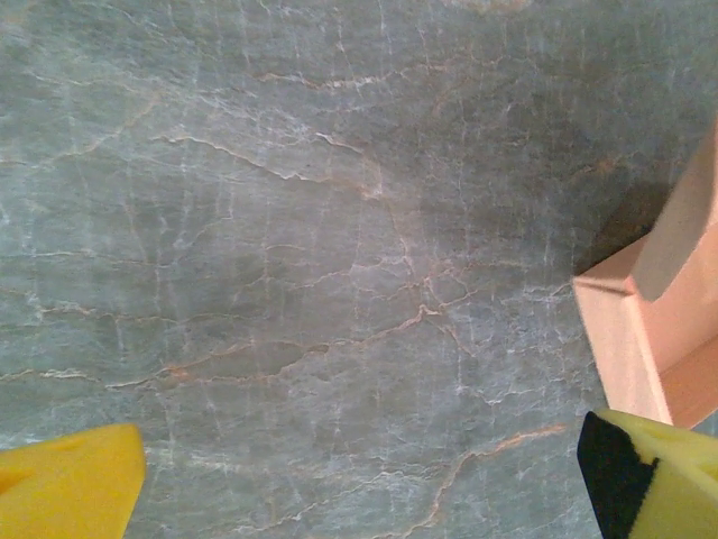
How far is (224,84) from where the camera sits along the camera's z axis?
0.187m

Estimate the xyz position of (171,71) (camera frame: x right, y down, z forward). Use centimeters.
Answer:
(-7.5, -8.1, 17.9)

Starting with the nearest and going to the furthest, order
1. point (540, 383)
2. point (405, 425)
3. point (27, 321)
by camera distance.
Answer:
1. point (27, 321)
2. point (405, 425)
3. point (540, 383)

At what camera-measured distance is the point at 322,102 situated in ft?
0.667

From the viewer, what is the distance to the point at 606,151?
10.68 inches

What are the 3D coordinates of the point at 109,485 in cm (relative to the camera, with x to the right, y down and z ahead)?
(-4.6, 4.1, 8.3)

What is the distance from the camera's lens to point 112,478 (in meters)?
0.083

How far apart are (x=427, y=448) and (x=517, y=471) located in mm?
71

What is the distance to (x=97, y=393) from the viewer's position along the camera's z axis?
0.182 m

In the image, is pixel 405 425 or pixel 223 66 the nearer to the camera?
pixel 223 66

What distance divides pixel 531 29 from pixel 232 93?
0.553ft

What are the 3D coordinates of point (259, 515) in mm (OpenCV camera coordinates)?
(-46, 120, 214)

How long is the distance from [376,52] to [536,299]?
165 millimetres

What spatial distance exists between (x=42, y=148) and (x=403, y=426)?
8.19 inches

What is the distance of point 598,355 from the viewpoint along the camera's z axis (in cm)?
28.1

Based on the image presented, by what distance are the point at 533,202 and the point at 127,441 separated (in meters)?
0.235

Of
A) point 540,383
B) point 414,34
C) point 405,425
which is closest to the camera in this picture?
point 414,34

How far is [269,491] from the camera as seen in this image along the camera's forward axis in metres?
0.214

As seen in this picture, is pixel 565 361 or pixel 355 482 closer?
pixel 355 482

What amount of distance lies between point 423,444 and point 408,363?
1.91 inches

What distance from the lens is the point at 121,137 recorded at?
17.5 centimetres

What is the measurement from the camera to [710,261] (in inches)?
12.37

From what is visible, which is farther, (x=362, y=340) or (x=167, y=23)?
(x=362, y=340)
